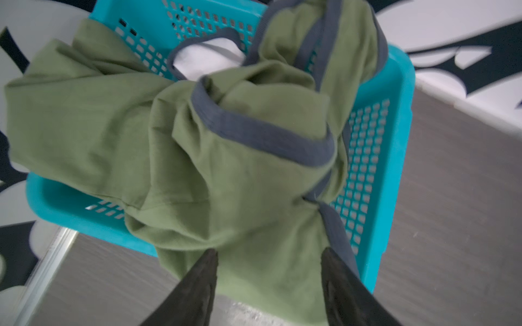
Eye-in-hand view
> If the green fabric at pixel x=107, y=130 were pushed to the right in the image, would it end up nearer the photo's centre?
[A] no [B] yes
[B]
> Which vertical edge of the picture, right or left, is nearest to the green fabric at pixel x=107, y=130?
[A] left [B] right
[A]
